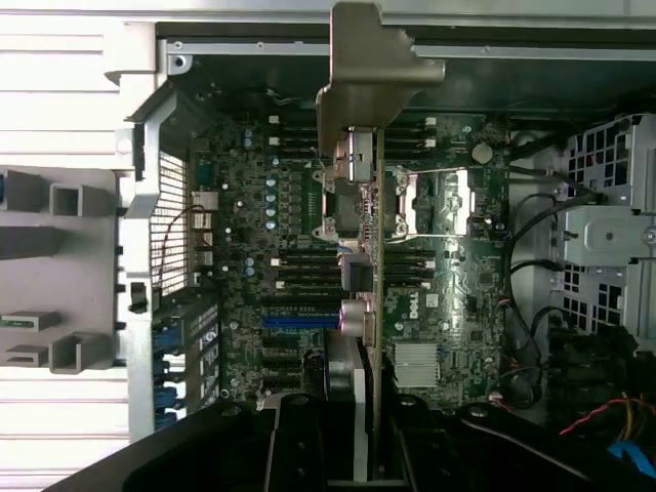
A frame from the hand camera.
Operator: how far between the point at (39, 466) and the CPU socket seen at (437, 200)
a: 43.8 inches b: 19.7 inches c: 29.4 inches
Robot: b
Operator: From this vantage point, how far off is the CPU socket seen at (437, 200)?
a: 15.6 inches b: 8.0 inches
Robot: a
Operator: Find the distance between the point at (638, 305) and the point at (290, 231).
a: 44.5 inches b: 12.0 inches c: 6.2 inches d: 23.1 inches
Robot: b
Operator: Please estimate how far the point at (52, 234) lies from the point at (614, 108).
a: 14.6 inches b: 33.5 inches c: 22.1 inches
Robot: c
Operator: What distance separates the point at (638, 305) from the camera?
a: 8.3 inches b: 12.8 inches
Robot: b
